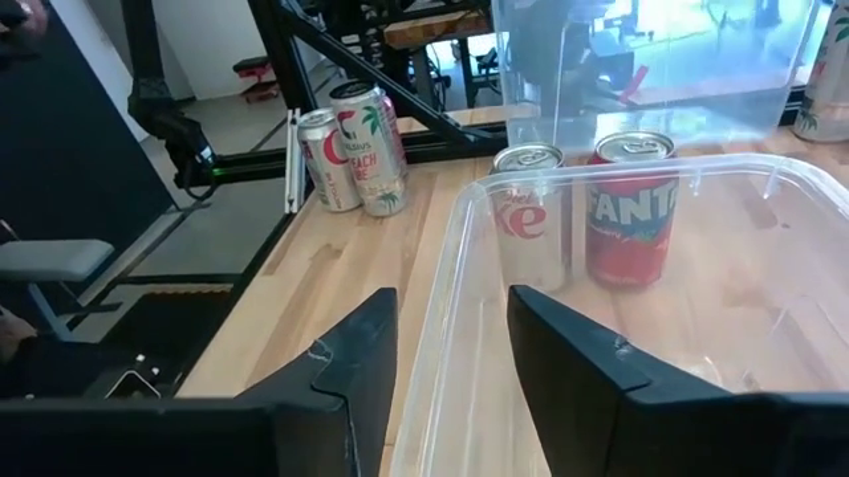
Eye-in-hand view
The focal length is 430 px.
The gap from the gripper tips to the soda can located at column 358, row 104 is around 389 mm.
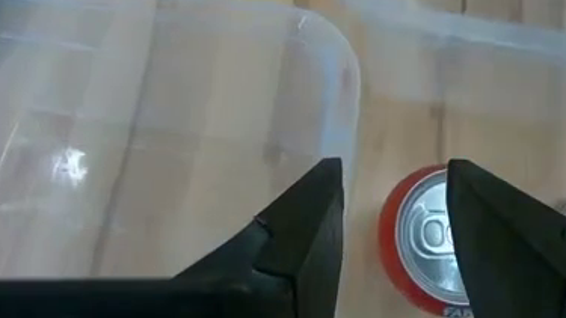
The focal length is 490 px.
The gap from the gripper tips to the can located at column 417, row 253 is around 98 mm.
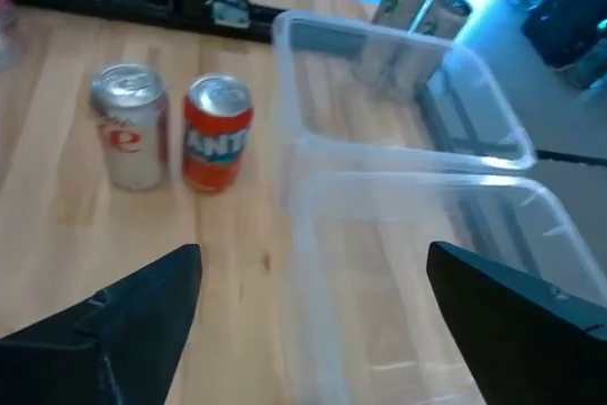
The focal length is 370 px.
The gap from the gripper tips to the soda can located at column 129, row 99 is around 258 mm.
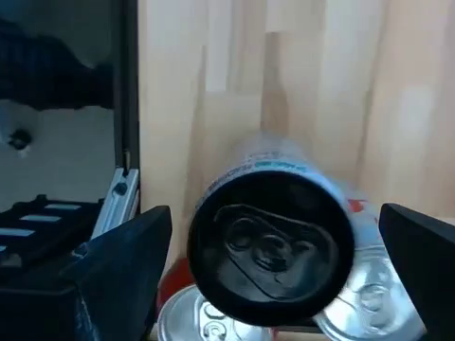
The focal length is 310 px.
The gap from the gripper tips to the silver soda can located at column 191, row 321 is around 73 mm.
